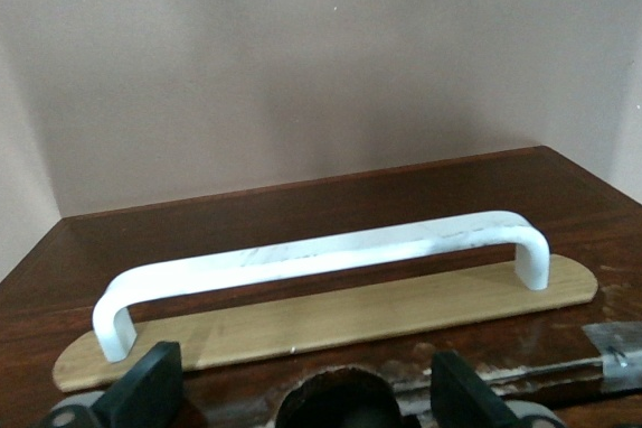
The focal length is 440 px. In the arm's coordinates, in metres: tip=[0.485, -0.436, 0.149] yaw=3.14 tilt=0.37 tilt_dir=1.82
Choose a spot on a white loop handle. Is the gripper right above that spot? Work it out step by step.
White loop handle: pixel (323, 257)
Going straight down, the gripper lands at: (310, 363)
Gap right in the picture ≈ 0.007 m
Gap up in the picture ≈ 0.047 m
Picture right, in the arm's axes = (cos(yaw), sin(yaw)) = (cos(3.14), sin(3.14)) = (-1.000, 0.002)
Picture up, in the arm's axes = (-sin(yaw), cos(yaw)) = (-0.002, -1.000)
Move = gap right × picture right + gap up × picture up = 0.007 × (-1.000, 0.002) + 0.047 × (-0.002, -1.000) = (-0.007, -0.047) m
New position = tip + move = (0.485, -0.436) + (-0.007, -0.047) = (0.478, -0.483) m
Length of the move = √((-0.007)² + (-0.047)²) = 0.048 m
Lined up (within 0.02 m)? 0.048 ≥ 0.02, so no
